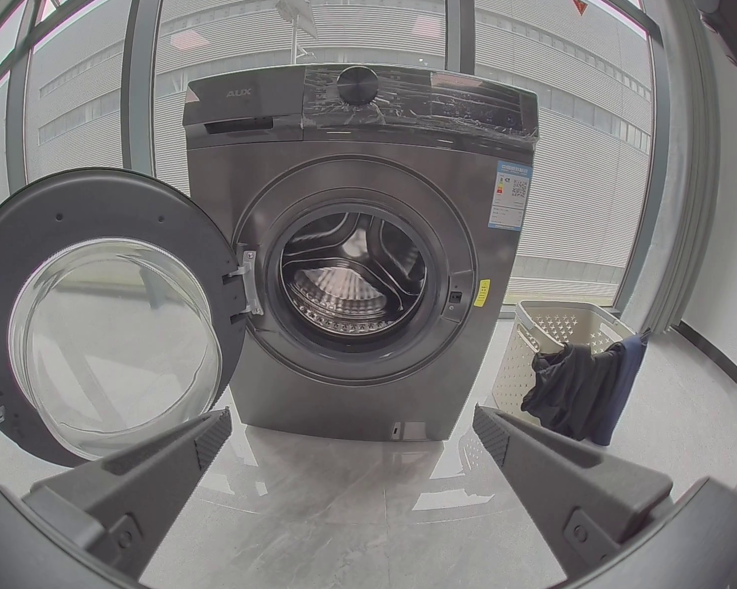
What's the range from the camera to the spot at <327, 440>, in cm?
65.7 cm
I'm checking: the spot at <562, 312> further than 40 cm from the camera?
Yes
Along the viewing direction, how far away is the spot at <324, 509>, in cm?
48.7 cm
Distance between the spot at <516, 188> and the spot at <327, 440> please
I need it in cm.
73.4 cm
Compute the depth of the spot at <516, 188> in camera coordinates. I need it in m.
0.375 m
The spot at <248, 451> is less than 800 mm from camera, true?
Yes
